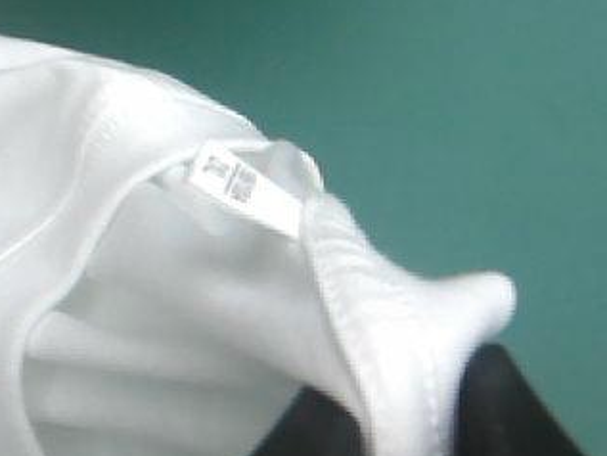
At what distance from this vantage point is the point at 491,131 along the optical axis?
27.6 cm

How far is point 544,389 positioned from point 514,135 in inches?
2.94

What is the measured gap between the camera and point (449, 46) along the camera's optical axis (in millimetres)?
286

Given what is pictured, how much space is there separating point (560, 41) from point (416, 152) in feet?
0.20

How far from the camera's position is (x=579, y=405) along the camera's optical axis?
0.25 meters

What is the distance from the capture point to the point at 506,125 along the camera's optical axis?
0.908 ft

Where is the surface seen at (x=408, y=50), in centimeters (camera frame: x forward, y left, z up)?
(28.6, -3.2, 5.4)

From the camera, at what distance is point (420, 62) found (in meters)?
0.28

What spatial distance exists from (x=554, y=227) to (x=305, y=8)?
102 mm

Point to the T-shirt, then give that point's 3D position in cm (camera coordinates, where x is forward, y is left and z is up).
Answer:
[406,320], at (10.8, -1.2, -1.1)

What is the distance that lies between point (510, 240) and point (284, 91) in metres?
0.08

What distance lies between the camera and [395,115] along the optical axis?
0.915 feet

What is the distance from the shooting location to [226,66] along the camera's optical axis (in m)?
0.29

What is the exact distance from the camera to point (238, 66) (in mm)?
286

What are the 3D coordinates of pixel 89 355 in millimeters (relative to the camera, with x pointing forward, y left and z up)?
(175, 37, -22)

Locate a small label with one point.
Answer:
[230,175]
